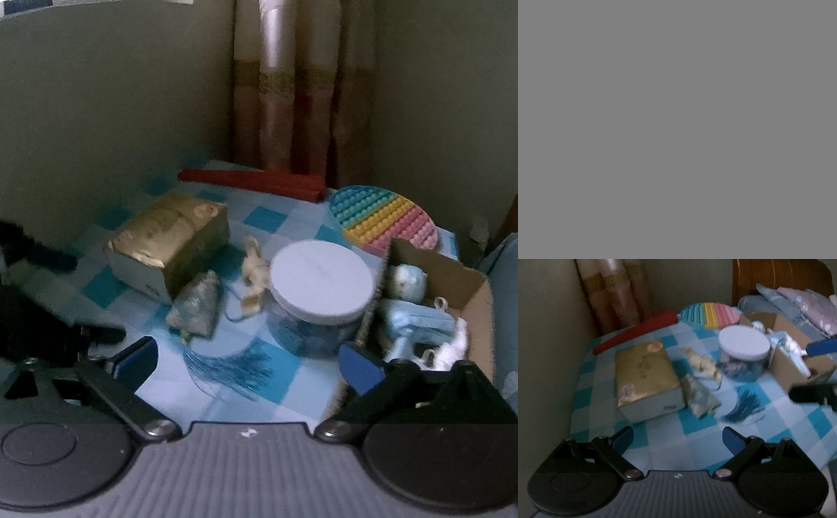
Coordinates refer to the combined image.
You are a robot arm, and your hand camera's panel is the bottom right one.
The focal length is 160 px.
**Question:** Is the blue tassel at (744, 406) out past 60 centimetres from the camera?
**Answer:** No

**Question:** Is the red roll at (636, 331) out past 26 centimetres from the camera?
**Answer:** Yes

**Question:** Is the cardboard box at (792, 368) out past 9.4 centimetres from the camera?
**Answer:** Yes

**Question:** Is the gold tissue pack at (645, 375) out past 30 centimetres from the camera?
**Answer:** No

**Question:** Is the patterned sachet at (700, 397) out past 14 centimetres from the camera?
**Answer:** Yes

**Question:** Is pixel (722, 333) out past 40 centimetres from the camera?
**Answer:** No

